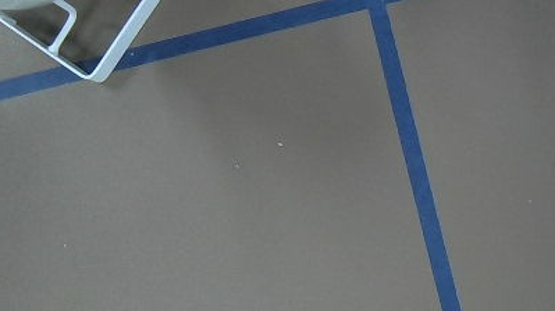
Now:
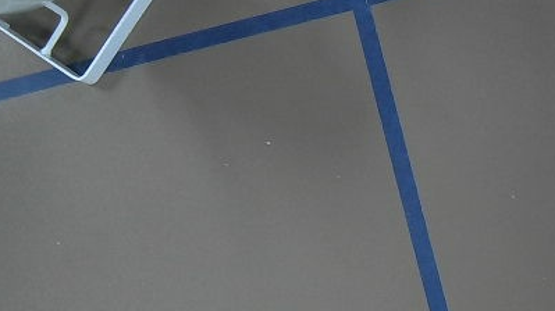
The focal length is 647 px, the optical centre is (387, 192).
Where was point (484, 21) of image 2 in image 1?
[502, 21]
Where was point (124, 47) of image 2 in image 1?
[133, 45]
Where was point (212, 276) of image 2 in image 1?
[221, 280]
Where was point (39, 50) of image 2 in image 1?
[47, 48]
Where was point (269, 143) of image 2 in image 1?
[281, 144]
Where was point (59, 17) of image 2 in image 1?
[67, 14]
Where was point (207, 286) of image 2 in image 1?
[217, 290]
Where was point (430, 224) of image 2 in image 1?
[445, 228]
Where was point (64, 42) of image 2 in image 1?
[72, 39]
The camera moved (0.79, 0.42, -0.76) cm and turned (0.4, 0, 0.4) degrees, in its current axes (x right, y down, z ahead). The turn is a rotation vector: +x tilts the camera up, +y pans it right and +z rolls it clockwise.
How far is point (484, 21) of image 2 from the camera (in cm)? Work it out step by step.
Match in image 1: (502, 21)
Lens distortion: small
Corrected for the turn = (502, 21) rotated by (-0.4, 0, -0.4) degrees = (501, 25)
Disparity in x = 501 - 484 = 17 px
Pixels from centre = 501 - 387 = 114 px
Depth = (focal length * move right - pixels from centre * move ahead) / disparity = (647 * 0.79 - 114 * (-0.76)) / 17 = (511.13 - (-86.64)) / 17 = 597.77 / 17 = 35.2 cm
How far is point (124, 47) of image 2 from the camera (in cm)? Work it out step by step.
Match in image 1: (133, 45)
Lens distortion: small
Corrected for the turn = (133, 45) rotated by (-0.4, 0, -0.4) degrees = (132, 52)
Disparity in x = 132 - 124 = 8 px, too small to triangulate
Depth ≈ 35.5 cm
